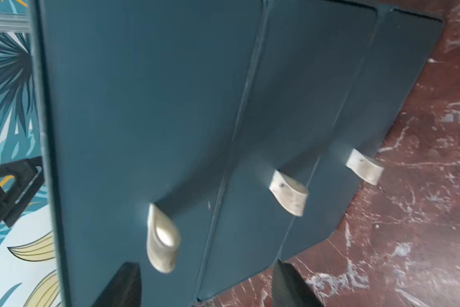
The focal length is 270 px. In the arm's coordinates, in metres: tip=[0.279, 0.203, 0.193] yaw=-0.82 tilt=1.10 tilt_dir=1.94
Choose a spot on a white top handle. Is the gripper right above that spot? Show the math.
White top handle: pixel (162, 243)
Where the gripper would land: (443, 186)
Gap right in the image ≈ -0.019 m
Gap up in the image ≈ 0.004 m
Image right, in the arm's axes = (cos(yaw), sin(yaw)) = (cos(-0.82), sin(-0.82)) = (0.682, -0.731)
Image up, in the arm's axes = (-sin(yaw), cos(yaw)) = (0.731, 0.682)
Move = gap right × image right + gap up × image up = -0.019 × (0.682, -0.731) + 0.004 × (0.731, 0.682) = (-0.010, 0.017) m
Goal = tip + move = (0.279, 0.203) + (-0.010, 0.017) = (0.269, 0.220) m
Length of the move = √((-0.010)² + 0.017²) = 0.01972 m
Lined up (within 0.02 m)? 0.01972 < 0.02, so yes
